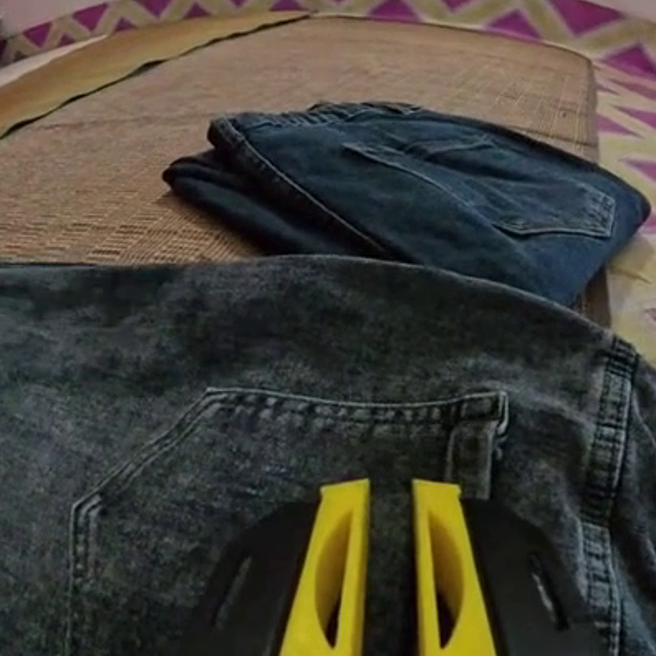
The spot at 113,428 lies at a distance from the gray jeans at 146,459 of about four centimetres.
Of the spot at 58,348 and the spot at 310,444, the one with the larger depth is the spot at 58,348.
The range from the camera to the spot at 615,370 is twenty centimetres.
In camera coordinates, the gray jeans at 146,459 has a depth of twenty-two centimetres.
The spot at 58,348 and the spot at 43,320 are four centimetres apart.
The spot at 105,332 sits thirty centimetres from the camera.
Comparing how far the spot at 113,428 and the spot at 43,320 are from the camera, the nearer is the spot at 113,428.
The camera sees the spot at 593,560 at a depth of fourteen centimetres.
